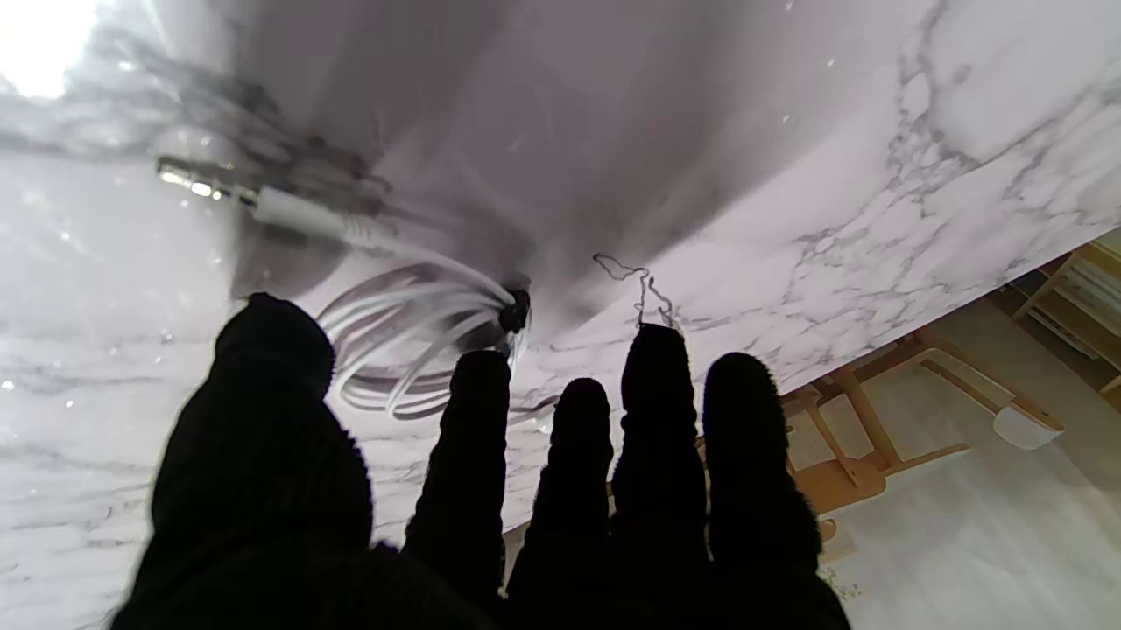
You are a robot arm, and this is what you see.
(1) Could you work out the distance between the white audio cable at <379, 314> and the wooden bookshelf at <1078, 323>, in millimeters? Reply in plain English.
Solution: The distance from the white audio cable at <379, 314> to the wooden bookshelf at <1078, 323> is 764 mm.
